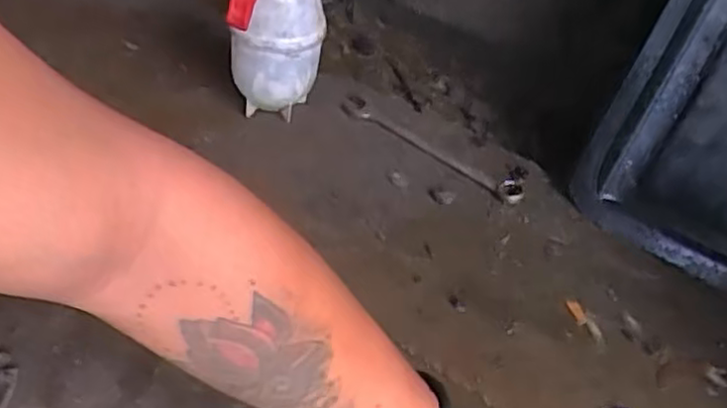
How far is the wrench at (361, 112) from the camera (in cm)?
87.7
